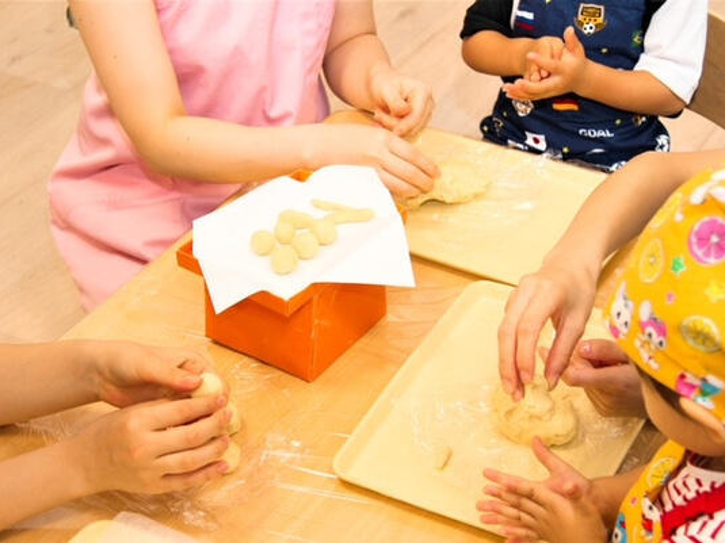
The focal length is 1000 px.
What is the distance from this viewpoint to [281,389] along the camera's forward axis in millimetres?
1053

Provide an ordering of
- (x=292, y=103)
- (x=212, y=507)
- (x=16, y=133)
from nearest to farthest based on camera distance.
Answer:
1. (x=212, y=507)
2. (x=292, y=103)
3. (x=16, y=133)

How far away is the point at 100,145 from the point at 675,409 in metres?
1.04

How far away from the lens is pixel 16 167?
2.58 m

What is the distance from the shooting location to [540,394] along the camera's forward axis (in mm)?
979

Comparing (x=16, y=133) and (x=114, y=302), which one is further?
(x=16, y=133)

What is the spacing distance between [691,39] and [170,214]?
853 millimetres

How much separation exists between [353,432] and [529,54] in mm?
795

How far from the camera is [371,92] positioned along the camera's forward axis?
4.77 ft

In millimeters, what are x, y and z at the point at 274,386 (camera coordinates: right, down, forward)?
(-93, 122, 1056)

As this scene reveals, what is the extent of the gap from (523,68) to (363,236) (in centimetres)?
70

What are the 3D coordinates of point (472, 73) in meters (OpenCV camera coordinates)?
(0.32, -0.57, 2.90)

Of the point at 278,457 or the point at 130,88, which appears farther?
the point at 130,88

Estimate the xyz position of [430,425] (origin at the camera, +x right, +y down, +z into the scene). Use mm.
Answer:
(68, 154, 996)

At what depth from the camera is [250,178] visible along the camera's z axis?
1.31 metres

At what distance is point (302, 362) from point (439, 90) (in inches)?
75.5

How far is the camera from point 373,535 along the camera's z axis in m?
0.91

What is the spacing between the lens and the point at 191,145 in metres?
1.29

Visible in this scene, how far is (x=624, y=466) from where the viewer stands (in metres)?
0.96

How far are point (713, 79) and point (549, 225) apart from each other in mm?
479

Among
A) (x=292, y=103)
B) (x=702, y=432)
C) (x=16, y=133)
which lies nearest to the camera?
(x=702, y=432)

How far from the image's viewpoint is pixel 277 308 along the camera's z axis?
101 cm

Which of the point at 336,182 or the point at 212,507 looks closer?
the point at 212,507
